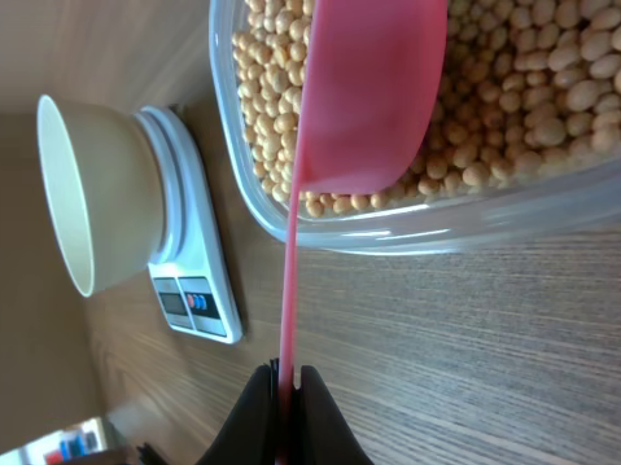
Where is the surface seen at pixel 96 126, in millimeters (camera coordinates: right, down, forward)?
(-156, -77, 296)

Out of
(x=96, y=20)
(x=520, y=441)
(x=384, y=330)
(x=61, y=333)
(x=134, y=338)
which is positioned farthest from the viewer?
(x=61, y=333)

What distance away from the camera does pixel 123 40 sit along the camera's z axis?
0.45 m

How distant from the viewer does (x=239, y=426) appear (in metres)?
0.07

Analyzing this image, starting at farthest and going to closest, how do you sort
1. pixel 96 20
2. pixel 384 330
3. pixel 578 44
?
pixel 96 20
pixel 384 330
pixel 578 44

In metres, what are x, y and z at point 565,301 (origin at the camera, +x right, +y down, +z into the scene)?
(0.093, 0.025, 0.157)

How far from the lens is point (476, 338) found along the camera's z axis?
0.19 m

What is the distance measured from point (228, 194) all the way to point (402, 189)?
0.22m

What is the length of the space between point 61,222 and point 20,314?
0.74m

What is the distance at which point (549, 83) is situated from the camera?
118 mm

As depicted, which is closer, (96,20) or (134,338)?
(96,20)

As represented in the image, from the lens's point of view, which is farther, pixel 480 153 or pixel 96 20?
pixel 96 20

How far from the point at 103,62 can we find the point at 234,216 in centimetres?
34.7

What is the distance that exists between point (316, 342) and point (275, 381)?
202 millimetres

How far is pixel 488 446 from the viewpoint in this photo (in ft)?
0.64

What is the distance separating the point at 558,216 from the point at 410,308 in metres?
0.13

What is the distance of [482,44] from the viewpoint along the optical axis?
5.11 inches

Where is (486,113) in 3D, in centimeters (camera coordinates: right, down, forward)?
(5.2, -3.5, 12.7)

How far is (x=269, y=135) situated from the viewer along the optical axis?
0.16m

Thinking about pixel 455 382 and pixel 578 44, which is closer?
pixel 578 44

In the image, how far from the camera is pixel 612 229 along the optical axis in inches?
5.59

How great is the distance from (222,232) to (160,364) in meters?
0.31

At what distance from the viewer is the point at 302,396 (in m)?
0.08
